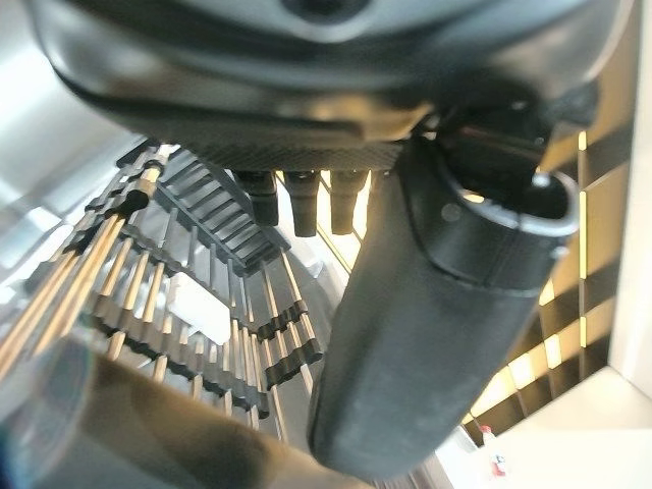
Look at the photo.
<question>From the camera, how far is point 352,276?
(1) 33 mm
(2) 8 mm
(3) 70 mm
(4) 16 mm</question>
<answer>(3) 70 mm</answer>
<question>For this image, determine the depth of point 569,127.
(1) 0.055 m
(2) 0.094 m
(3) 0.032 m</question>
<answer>(1) 0.055 m</answer>
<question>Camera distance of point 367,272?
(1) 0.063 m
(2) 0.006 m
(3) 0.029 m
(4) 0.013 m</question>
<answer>(1) 0.063 m</answer>
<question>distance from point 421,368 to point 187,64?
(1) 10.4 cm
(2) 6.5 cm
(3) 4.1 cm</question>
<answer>(2) 6.5 cm</answer>
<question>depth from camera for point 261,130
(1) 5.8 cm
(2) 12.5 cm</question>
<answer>(1) 5.8 cm</answer>
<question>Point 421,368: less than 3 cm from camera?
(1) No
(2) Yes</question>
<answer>(1) No</answer>
